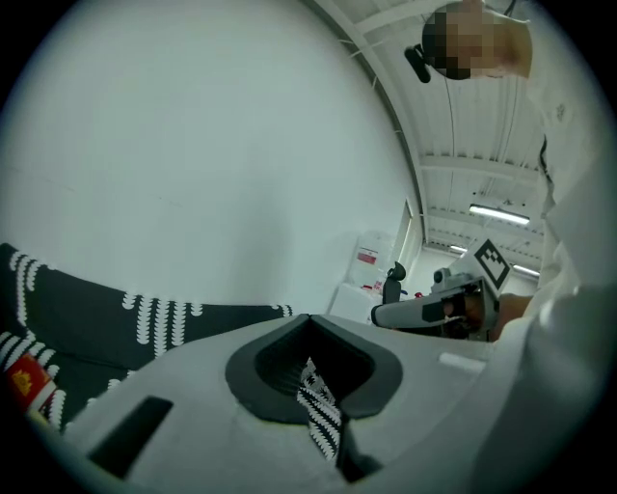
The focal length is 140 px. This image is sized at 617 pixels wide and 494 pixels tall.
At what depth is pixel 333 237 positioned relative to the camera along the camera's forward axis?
1014mm

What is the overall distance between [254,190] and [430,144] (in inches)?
101.33

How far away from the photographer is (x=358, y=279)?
110.8 cm

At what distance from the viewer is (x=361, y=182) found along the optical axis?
3.724ft

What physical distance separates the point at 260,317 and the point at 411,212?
3872 millimetres

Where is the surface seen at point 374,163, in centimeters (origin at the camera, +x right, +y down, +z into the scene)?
(63.5, -79.1, 124.3)

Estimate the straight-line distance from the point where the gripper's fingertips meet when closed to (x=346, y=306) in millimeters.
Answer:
1084

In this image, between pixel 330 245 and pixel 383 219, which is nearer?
pixel 330 245

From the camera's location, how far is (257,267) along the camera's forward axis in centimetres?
67.2

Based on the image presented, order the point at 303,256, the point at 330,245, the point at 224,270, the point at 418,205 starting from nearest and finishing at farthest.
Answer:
the point at 224,270
the point at 303,256
the point at 330,245
the point at 418,205

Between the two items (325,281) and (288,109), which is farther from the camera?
(325,281)

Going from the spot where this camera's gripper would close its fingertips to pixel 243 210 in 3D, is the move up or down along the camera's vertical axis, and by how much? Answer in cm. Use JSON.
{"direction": "up", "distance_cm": 19.5}

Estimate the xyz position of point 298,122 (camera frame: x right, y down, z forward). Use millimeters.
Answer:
(-59, -650, 636)

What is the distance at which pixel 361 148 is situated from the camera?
41.32 inches

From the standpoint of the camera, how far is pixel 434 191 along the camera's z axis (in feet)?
8.097

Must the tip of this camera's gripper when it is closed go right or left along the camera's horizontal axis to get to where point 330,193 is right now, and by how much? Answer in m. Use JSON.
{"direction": "right", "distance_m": 0.126}

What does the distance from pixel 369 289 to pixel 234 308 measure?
2.973 ft

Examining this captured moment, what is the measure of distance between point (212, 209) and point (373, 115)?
1680mm

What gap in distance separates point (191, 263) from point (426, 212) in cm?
458.9

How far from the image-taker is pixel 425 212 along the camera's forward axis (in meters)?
3.176

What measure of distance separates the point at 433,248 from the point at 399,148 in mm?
5300

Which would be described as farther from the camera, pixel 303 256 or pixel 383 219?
pixel 383 219

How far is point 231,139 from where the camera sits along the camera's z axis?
463 mm

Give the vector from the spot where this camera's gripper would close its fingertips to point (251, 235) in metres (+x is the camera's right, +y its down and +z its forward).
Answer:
(-0.267, -0.092, 0.509)

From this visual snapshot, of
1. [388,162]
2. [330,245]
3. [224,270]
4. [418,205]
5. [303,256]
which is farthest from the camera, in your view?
[418,205]

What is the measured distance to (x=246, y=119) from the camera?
472 millimetres

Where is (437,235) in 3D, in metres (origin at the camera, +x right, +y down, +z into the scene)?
(4.713, -0.316, 4.343)
